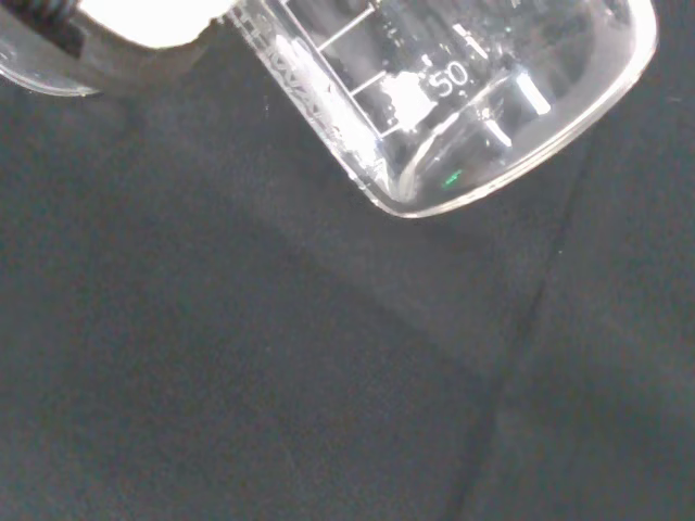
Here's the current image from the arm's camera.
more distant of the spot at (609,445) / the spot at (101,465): spot at (609,445)
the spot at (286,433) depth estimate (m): 0.257
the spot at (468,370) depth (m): 0.301
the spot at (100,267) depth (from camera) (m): 0.234
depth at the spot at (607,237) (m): 0.353
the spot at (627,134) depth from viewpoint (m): 0.370
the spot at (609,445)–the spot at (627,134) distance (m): 0.168
